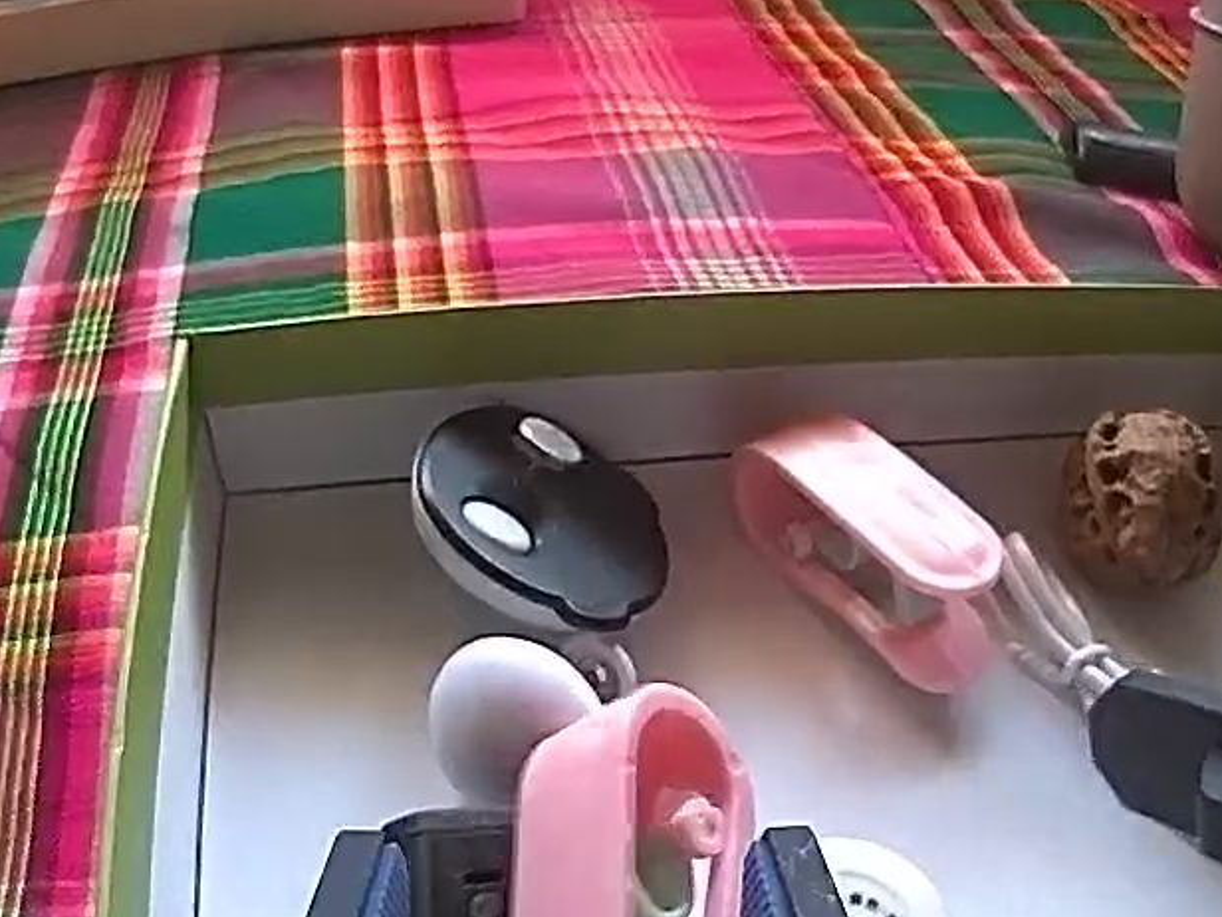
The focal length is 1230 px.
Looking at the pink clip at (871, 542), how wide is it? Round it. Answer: The width of the pink clip at (871, 542) is 1 inch.
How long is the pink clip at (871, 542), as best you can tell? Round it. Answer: The estimate for the length of the pink clip at (871, 542) is 2 inches.
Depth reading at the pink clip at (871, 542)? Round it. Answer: Along the camera's viewing axis, the pink clip at (871, 542) is 6 inches out.
